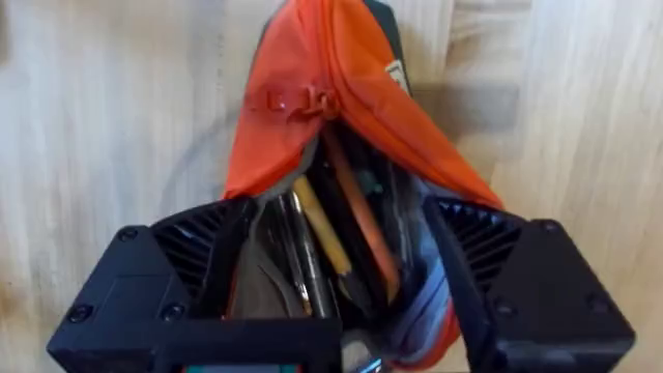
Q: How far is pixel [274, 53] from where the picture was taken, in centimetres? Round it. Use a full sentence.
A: The camera is separated from pixel [274, 53] by 20 cm.
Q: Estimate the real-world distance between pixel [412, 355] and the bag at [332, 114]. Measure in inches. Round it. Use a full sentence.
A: The vector from pixel [412, 355] to the bag at [332, 114] has a length of 6 in.
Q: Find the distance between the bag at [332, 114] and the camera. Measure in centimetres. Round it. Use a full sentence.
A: The bag at [332, 114] is at a depth of 19 cm.
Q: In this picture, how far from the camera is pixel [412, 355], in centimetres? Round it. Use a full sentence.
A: Relative to the camera, pixel [412, 355] sits at a depth of 22 cm.
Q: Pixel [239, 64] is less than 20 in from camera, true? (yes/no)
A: Yes.
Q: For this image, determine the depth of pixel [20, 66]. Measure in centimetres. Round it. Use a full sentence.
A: Relative to the camera, pixel [20, 66] sits at a depth of 25 cm.
